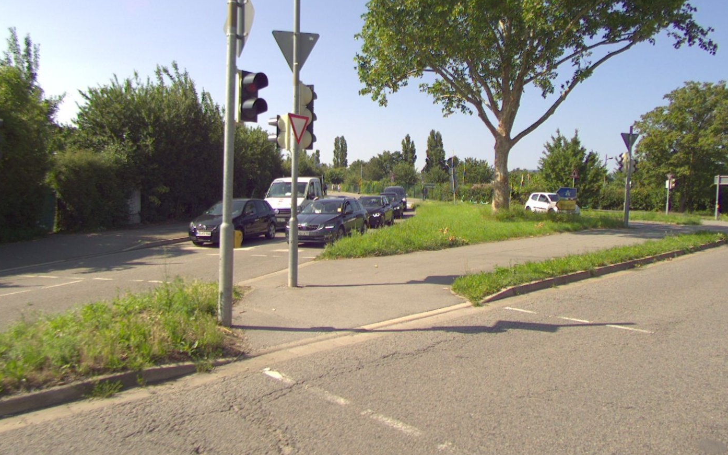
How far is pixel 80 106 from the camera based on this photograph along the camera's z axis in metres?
20.8

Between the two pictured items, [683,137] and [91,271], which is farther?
[683,137]

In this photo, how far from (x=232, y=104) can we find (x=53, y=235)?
45.9 feet

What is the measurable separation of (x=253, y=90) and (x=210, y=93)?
24333 mm

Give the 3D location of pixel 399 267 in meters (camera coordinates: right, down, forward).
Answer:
(0.73, 0.81, 11.13)

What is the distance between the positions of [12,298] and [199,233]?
764 centimetres

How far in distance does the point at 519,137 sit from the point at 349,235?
1226 cm

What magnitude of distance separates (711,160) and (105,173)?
5372 cm

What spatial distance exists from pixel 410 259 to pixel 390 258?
551 millimetres

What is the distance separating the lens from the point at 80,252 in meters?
14.3

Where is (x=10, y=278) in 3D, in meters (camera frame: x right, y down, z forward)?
(-7.42, 1.04, 10.47)

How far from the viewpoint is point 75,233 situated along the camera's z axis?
17.2m

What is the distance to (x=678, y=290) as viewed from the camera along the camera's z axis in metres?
9.00

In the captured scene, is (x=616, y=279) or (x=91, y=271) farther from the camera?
(x=91, y=271)

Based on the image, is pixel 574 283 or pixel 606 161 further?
pixel 606 161

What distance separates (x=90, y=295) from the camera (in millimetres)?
8385

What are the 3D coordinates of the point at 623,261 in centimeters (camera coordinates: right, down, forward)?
(563, 71, 1175)

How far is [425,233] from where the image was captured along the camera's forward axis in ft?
53.2

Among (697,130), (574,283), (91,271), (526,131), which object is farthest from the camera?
(697,130)

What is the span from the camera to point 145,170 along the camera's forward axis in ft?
66.1

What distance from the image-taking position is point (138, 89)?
20.8 metres

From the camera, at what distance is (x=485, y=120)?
73.4 ft

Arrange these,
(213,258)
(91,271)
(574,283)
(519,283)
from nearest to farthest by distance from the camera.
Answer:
(519,283), (574,283), (91,271), (213,258)
